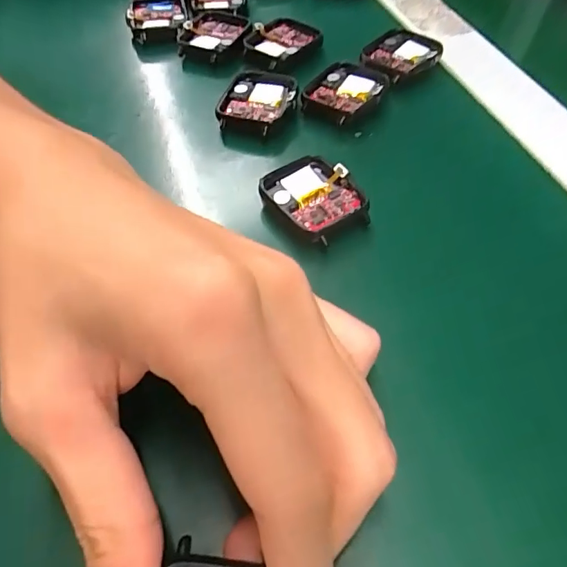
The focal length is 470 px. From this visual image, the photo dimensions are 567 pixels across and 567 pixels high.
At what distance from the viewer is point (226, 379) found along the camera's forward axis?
98 mm

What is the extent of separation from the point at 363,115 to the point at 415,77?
0.049 m

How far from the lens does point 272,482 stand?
10.0 centimetres

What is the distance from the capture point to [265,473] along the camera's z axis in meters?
0.100

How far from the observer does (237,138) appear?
243 mm

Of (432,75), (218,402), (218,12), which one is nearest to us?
(218,402)

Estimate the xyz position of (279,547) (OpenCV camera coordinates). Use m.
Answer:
(-0.001, 0.057, 0.102)

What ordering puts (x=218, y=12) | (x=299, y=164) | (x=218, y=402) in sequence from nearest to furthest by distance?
1. (x=218, y=402)
2. (x=299, y=164)
3. (x=218, y=12)

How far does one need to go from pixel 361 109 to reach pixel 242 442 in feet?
0.653

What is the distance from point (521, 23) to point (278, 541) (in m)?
0.940

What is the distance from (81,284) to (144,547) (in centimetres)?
6.4

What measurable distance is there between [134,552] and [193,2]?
1.065ft

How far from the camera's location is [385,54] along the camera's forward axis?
28.0 cm

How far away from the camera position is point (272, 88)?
0.258 m

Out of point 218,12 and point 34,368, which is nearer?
point 34,368

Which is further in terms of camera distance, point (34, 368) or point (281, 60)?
point (281, 60)

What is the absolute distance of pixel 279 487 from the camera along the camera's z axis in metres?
0.100

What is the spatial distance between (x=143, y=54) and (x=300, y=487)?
291 millimetres

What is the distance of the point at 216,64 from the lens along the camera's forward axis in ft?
0.924

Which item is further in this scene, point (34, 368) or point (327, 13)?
point (327, 13)

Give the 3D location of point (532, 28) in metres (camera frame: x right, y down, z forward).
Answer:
(0.421, -0.432, 0.800)

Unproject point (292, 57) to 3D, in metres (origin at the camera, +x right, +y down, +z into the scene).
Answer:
(0.005, -0.134, 0.279)

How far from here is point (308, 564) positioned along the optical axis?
105mm
